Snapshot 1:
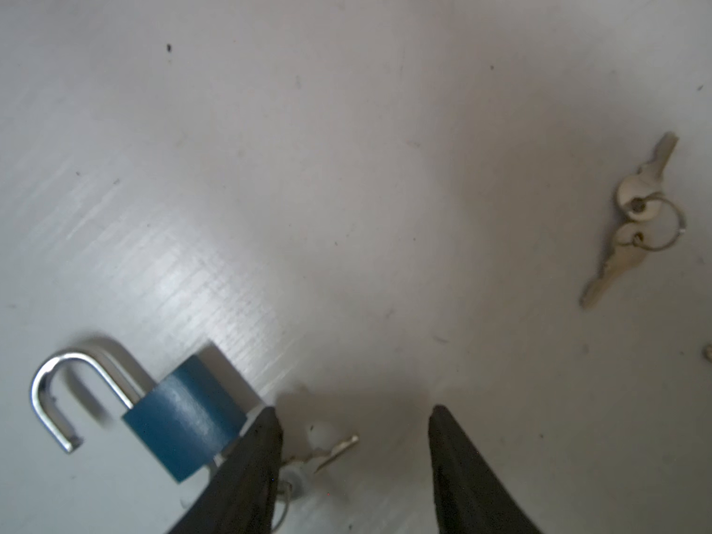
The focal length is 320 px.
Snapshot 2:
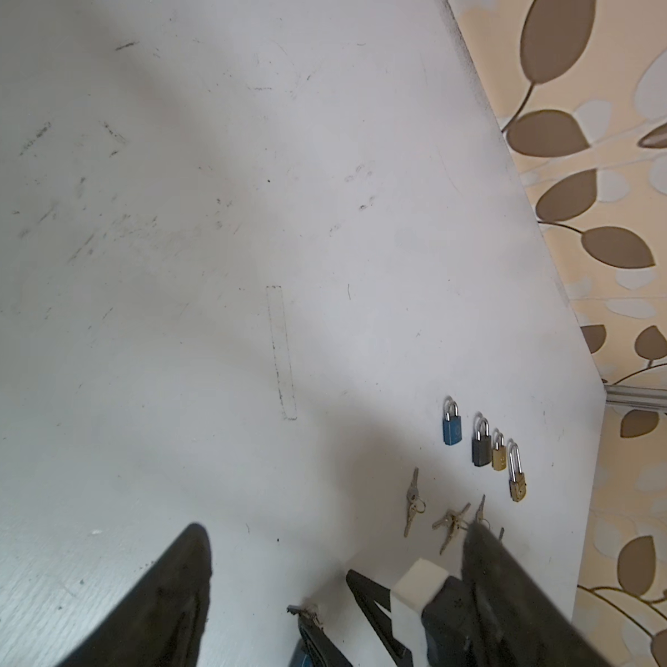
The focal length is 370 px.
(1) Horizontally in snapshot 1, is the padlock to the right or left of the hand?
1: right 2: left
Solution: 2: left
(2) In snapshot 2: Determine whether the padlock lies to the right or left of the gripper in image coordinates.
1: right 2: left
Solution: 1: right
